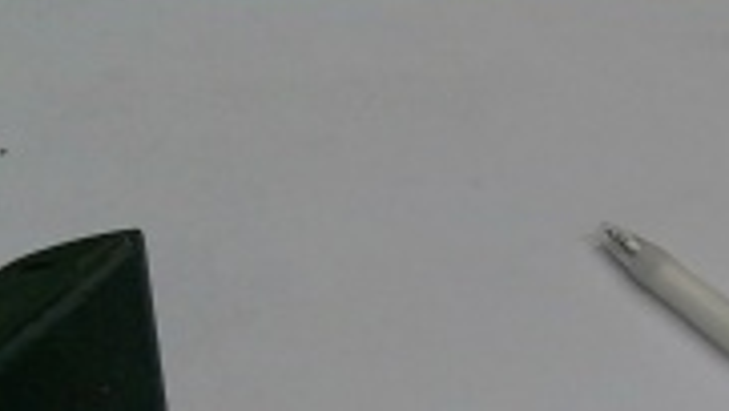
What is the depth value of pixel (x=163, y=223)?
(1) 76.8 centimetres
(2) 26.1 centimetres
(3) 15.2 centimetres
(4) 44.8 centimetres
(2) 26.1 centimetres

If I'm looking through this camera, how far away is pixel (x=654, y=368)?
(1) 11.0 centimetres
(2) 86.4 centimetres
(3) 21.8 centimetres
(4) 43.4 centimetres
(3) 21.8 centimetres

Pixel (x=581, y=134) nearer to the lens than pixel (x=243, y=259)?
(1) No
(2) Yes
(1) No

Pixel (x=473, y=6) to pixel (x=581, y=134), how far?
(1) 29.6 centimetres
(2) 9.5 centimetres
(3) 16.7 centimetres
(2) 9.5 centimetres

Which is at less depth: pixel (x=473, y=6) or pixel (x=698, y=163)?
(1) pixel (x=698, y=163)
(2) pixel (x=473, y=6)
(1) pixel (x=698, y=163)

